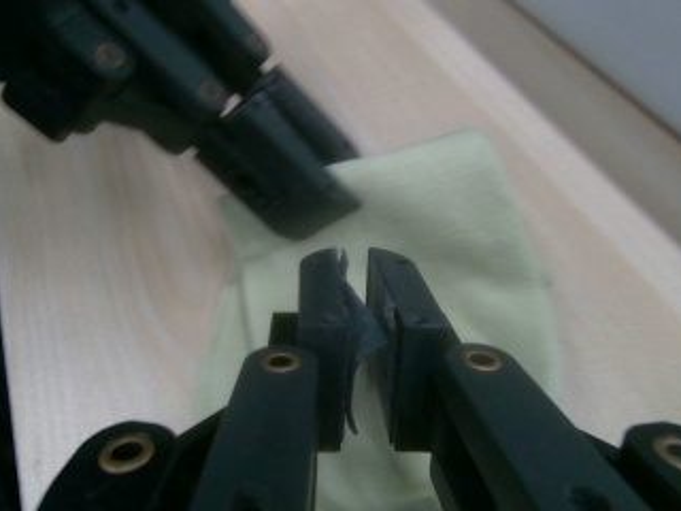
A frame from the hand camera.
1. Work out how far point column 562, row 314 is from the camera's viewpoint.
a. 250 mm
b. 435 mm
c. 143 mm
c
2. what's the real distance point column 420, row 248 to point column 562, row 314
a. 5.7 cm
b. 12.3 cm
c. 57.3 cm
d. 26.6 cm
a
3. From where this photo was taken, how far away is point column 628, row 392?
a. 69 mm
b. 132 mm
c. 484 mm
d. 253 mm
b
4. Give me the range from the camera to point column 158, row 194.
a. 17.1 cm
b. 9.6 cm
a
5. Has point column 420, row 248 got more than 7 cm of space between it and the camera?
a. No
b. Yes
b
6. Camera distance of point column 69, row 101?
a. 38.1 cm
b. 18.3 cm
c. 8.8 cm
c
